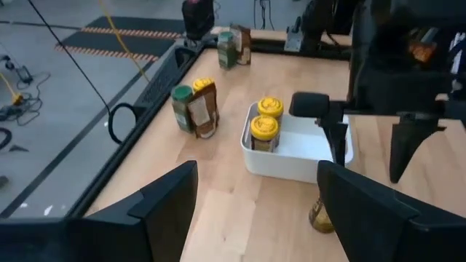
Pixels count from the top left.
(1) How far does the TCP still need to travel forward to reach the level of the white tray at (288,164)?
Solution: 275 mm.
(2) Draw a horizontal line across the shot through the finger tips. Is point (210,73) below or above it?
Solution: Above.
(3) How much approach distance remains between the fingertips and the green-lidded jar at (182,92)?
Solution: 398 mm.
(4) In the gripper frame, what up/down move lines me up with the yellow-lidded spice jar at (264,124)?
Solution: 69 mm down.
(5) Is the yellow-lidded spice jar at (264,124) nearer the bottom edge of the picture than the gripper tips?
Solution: No.
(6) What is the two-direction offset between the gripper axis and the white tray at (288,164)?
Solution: 83 mm right, then 137 mm down.
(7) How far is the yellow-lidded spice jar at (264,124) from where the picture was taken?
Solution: 408 mm.
